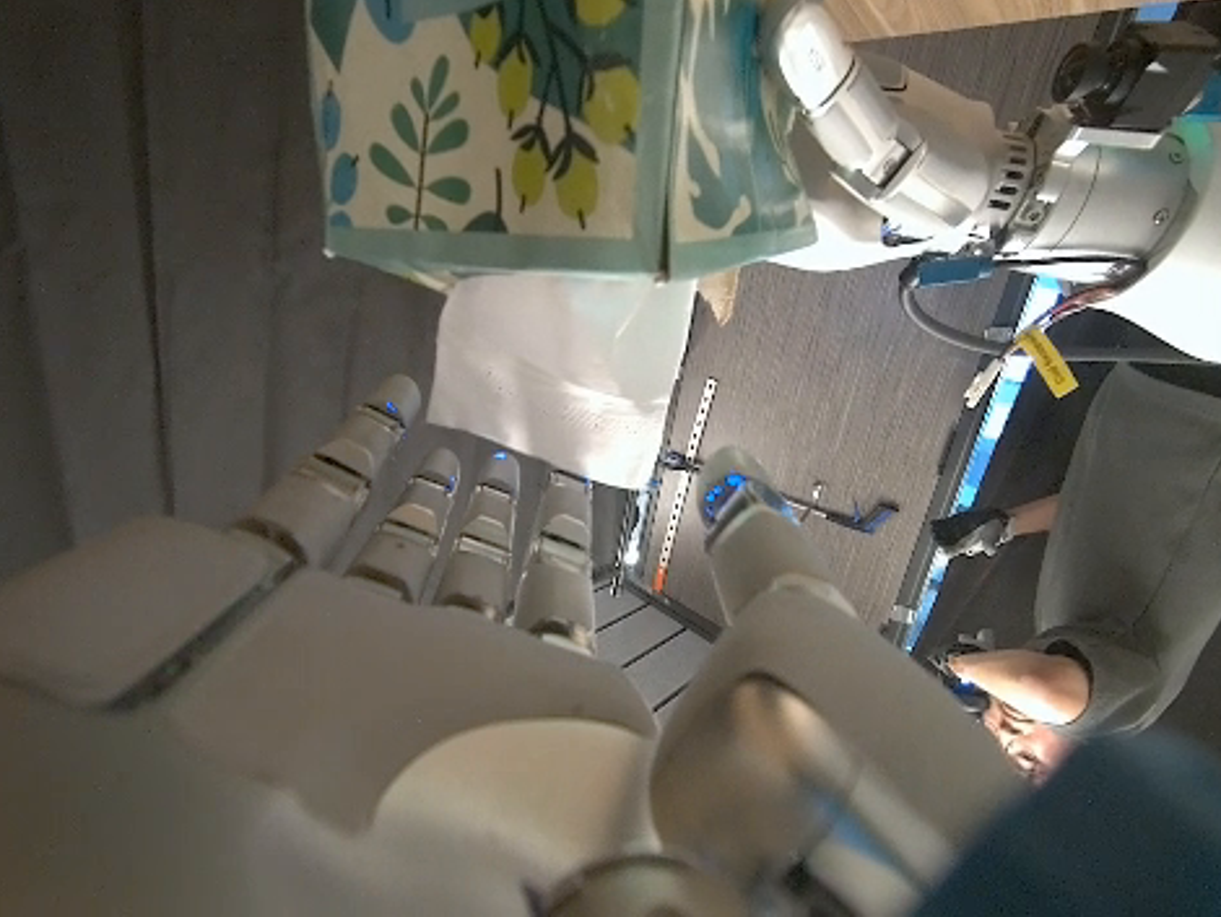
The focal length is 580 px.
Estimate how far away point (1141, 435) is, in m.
1.193
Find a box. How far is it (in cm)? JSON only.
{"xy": [523, 113], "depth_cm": 11.0}
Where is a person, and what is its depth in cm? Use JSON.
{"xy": [1172, 502], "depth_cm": 115.7}
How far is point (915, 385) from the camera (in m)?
1.744
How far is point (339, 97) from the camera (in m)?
0.136
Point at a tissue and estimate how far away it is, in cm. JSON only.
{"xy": [554, 372], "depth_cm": 13.7}
